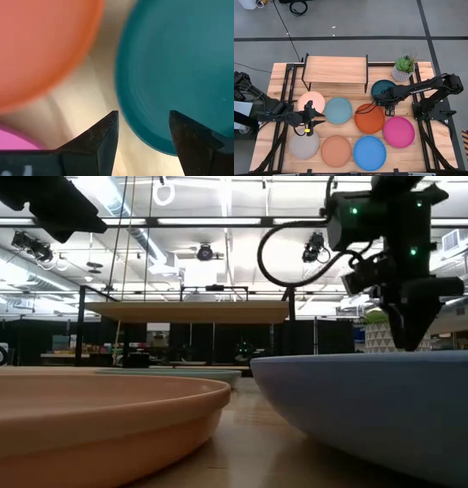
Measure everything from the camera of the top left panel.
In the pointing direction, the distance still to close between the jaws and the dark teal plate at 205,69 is 2.7 inches.
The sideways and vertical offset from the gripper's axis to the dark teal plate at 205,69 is 2.7 inches to the right and 0.7 inches up.
